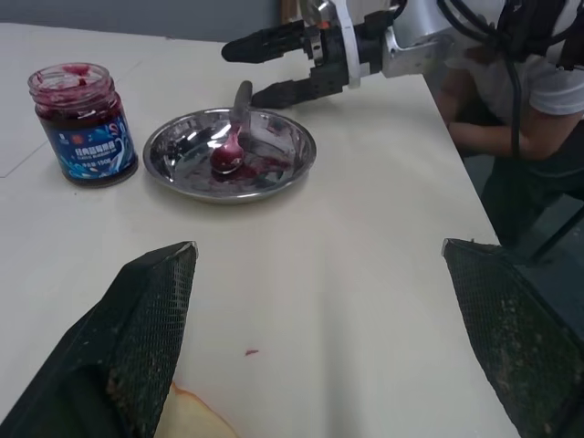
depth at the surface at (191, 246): 10.0 cm
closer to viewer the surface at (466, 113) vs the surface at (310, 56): the surface at (310, 56)
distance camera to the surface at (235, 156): 31.4 cm
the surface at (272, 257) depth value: 24.3 cm
